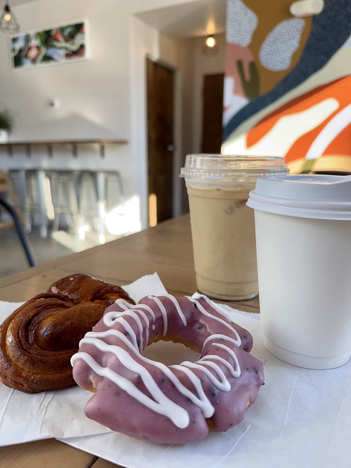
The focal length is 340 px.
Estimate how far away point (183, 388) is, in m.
0.286
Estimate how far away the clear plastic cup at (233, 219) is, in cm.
56.8
